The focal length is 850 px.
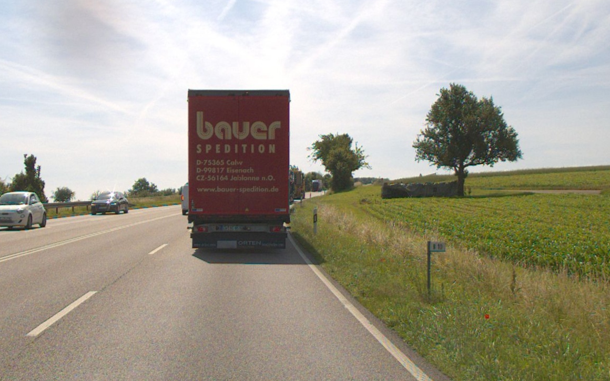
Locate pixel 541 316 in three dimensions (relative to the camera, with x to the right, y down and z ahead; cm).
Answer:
(287, 146, 1060)

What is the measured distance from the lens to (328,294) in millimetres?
12962

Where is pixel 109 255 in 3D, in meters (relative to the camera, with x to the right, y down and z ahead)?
(-4.76, 1.51, 20.40)

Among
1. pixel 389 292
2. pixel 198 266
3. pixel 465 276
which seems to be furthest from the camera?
pixel 198 266

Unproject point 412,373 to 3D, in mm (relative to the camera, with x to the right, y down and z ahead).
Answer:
(906, 1485, 7331)

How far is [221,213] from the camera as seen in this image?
20.7 metres

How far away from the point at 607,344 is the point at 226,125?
13379 mm

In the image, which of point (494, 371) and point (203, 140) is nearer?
point (494, 371)

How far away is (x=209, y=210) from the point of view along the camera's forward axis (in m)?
20.7

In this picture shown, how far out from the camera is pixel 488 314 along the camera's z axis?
33.5 ft

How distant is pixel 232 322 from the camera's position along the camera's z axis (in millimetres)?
9993

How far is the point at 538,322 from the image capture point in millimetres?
10271

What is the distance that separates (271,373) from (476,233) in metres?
30.5

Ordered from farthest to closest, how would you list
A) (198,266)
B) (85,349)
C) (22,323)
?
(198,266) > (22,323) > (85,349)

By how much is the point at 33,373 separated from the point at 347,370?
2.68 meters

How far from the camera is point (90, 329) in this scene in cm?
931

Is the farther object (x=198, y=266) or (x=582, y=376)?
(x=198, y=266)

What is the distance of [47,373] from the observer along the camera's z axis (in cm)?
707

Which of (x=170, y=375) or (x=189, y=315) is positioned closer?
(x=170, y=375)

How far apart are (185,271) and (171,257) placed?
3.73 metres

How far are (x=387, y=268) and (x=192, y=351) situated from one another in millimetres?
8759

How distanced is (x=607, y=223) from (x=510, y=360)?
3363 centimetres

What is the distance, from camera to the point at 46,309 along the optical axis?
10780mm
